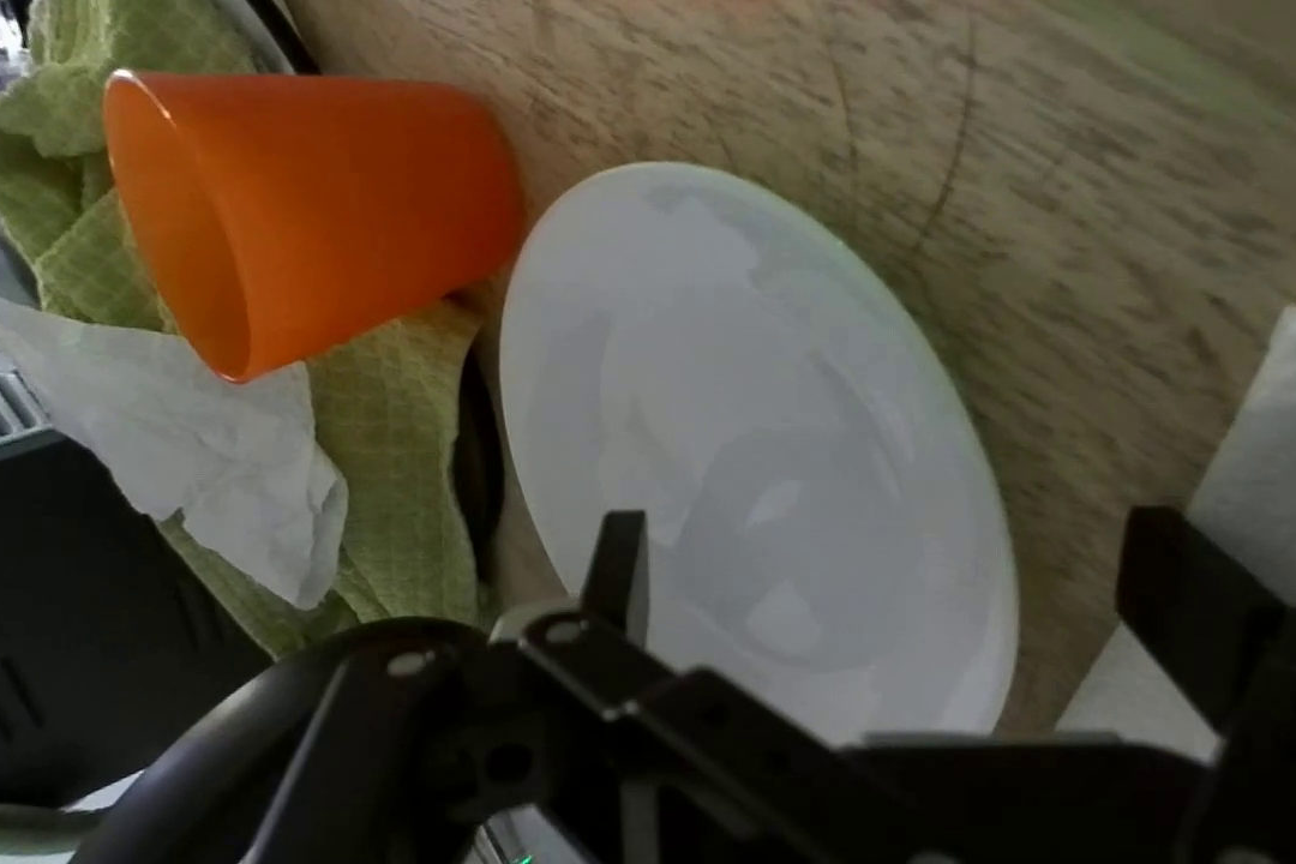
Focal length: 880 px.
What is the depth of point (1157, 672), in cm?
16.8
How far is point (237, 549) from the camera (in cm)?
34.2
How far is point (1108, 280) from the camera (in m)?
0.148
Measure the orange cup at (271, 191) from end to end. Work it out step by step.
Real size ≈ 10.2 cm
Edges: (137, 243), (486, 110)
Size in the image = sqrt((486 - 137)^2 + (243 - 110)^2) = 373 px
